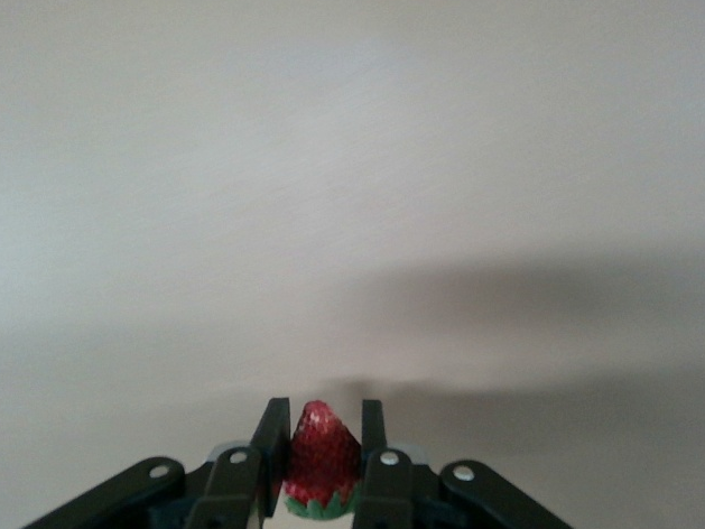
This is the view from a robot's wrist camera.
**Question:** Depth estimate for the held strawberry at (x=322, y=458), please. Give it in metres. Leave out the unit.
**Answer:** 0.137

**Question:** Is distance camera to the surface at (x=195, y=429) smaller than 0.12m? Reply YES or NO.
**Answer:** NO

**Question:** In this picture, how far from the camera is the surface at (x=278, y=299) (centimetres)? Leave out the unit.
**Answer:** 20.6

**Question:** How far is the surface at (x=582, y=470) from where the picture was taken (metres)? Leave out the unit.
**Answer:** 0.185

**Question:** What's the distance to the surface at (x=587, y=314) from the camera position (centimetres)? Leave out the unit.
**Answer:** 17.9

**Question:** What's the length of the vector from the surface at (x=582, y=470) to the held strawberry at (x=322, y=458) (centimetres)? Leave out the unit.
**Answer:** 12.2

